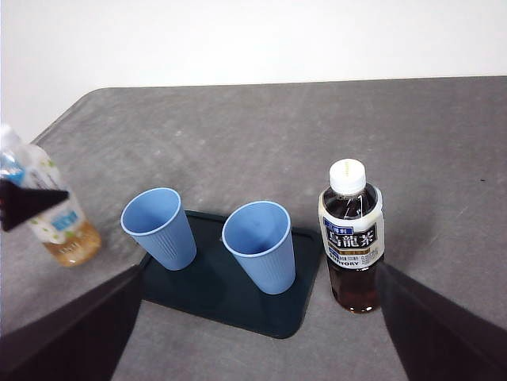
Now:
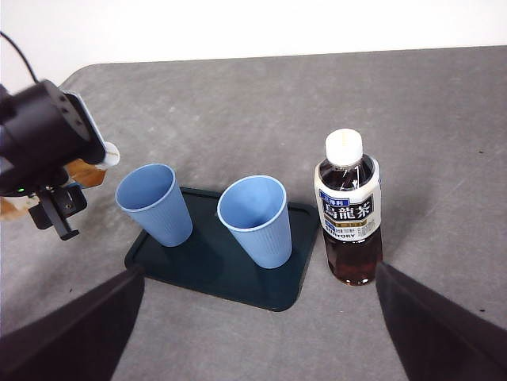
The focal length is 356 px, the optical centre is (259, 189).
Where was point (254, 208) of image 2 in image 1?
[259, 233]
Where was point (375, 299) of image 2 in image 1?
[379, 327]
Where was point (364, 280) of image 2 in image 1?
[368, 308]
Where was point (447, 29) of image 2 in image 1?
[447, 60]
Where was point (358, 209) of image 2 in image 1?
[362, 237]
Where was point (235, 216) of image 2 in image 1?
[240, 241]
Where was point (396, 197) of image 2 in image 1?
[399, 224]
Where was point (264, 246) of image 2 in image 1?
[268, 272]
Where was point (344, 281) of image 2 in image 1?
[348, 308]
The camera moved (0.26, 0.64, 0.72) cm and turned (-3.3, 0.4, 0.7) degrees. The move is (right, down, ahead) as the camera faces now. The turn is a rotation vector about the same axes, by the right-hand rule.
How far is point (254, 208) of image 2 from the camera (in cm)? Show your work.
In image 1: (259, 233)
Lens distortion: small
Corrected for the turn = (259, 233) rotated by (3.3, -0.4, -0.7) degrees = (257, 212)
Disparity in y = 212 − 208 = 4 px, too small to triangulate
Estimated depth ≈ 47.0 cm
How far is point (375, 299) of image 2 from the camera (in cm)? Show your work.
In image 1: (379, 327)
Lens distortion: small
Corrected for the turn = (379, 327) rotated by (3.3, -0.4, -0.7) degrees = (375, 302)
Disparity in y = 302 − 299 = 3 px, too small to triangulate
Estimated depth ≈ 41.9 cm
